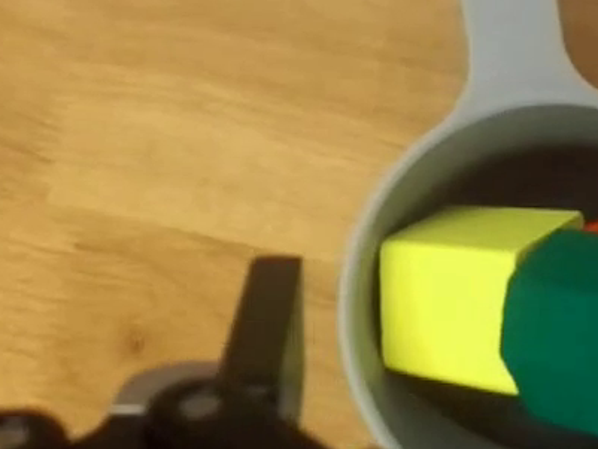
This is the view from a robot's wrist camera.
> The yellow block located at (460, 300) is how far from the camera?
21.6 centimetres.
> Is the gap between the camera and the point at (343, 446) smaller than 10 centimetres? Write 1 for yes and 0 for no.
0
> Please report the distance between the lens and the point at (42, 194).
31.1 centimetres.
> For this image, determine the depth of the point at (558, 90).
21.2 centimetres.
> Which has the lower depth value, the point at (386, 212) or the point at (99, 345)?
The point at (386, 212).
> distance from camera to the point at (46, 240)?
31.0 centimetres.
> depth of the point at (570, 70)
21.2 centimetres.
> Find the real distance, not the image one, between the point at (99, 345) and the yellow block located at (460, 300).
12.4 centimetres.
